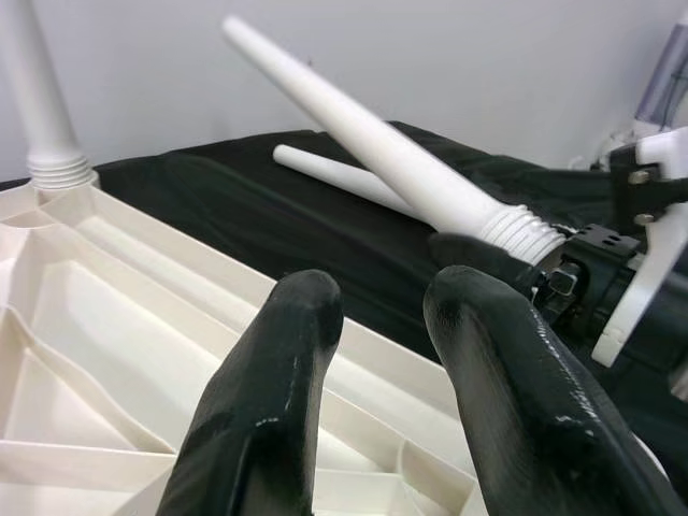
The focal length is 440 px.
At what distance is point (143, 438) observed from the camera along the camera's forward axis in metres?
0.221

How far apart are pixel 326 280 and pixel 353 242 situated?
1.159 feet

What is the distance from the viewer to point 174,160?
57.9cm

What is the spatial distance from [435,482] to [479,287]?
0.166 m

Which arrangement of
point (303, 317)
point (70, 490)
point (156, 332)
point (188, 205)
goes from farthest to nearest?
point (188, 205) > point (156, 332) > point (70, 490) > point (303, 317)

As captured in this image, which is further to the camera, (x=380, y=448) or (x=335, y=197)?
(x=335, y=197)

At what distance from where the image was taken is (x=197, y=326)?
0.290 m

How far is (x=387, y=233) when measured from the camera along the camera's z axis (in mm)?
456

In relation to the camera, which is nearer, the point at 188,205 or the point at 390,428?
the point at 390,428

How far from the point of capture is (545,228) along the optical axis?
8.78 inches

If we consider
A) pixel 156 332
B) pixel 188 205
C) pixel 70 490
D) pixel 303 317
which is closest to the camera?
pixel 303 317

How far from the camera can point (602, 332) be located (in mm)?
197

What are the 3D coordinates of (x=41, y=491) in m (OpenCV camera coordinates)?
(-0.141, 0.108, 0.201)

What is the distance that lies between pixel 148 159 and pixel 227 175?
0.349ft

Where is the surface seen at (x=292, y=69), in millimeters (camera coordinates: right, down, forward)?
(-43, -148, 343)

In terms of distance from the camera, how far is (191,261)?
0.349 metres

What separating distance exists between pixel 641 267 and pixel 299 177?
0.448m

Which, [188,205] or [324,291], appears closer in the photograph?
[324,291]

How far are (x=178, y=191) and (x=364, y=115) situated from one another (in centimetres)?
28.2

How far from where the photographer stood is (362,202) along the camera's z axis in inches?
20.56

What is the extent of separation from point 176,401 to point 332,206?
1.002 feet

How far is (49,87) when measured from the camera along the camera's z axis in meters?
0.414

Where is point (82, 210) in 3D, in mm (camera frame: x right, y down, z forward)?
(-254, -45, 416)
